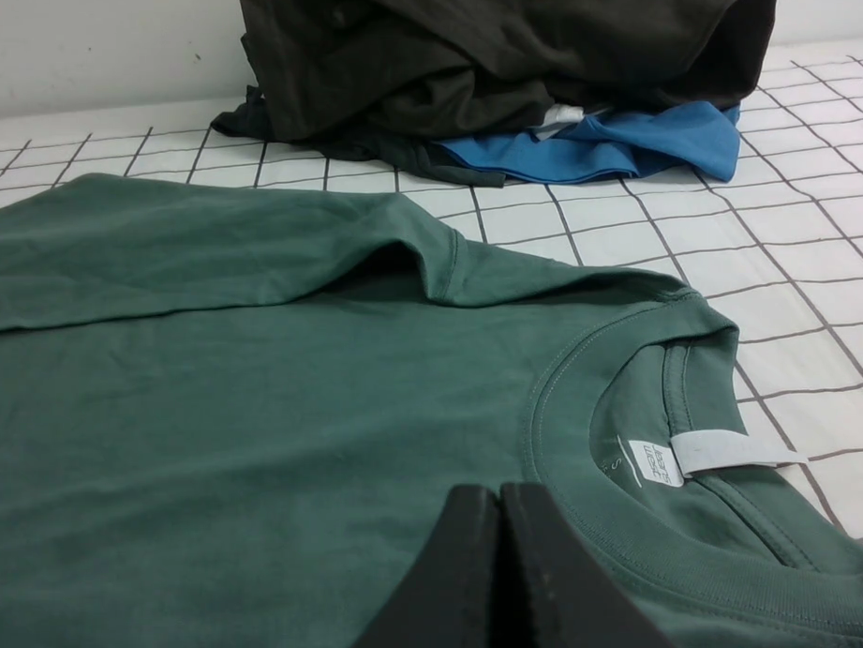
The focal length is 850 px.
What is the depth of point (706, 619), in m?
0.27
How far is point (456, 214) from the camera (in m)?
0.52
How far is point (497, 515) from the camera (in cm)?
10.3
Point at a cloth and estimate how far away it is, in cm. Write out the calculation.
Pixel: (630, 144)
Edges: (443, 146), (739, 141)
Span in pixels = √((739 − 443)² + (146 − 141)²) = 296 px
True span ≈ 19.3 cm
Depth = focal length × true span / span in pixels = 850 × 19.3 / 296 = 55.4 cm
